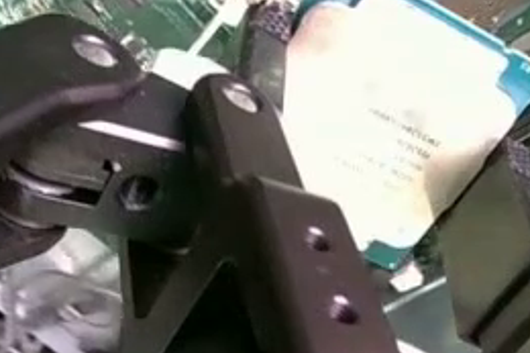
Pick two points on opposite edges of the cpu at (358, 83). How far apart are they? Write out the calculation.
Real span ≈ 4.3 cm
Endpoints: (294, 34), (473, 173)
Span in the image = √((473 − 294)² + (173 − 34)²) = 227 px
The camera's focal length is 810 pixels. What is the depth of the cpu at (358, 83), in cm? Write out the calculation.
Distance from the camera = focal length × real span ÷ span in the image = 810 × 4.3 ÷ 227 = 15.3 cm
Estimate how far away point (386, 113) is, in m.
0.144
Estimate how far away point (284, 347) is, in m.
0.073
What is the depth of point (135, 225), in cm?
10.9
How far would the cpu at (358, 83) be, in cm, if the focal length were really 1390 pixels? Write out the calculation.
Distance from the camera = focal length × real span ÷ span in the image = 1390 × 4.3 ÷ 227 = 26.3 cm
